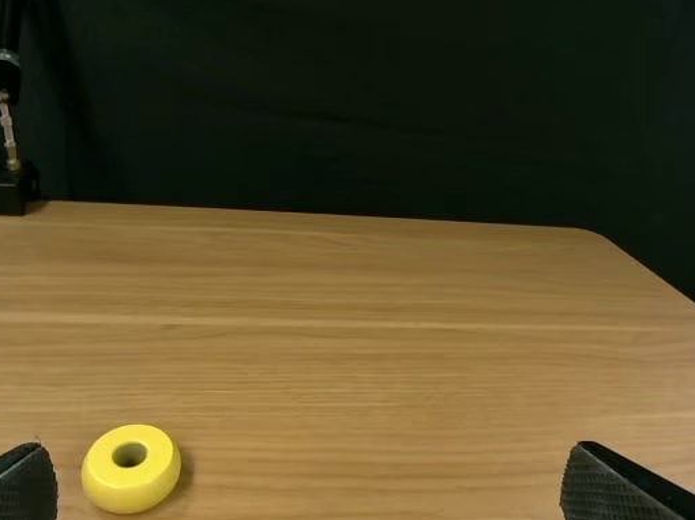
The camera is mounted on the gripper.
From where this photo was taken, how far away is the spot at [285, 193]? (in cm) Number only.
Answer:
70.1
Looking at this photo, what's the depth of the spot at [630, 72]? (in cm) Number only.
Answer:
69.9
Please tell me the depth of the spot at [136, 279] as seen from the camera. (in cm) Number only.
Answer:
45.0
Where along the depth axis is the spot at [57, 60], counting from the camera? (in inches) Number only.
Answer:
23.4
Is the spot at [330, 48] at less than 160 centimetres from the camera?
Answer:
yes
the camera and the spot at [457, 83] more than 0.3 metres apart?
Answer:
yes
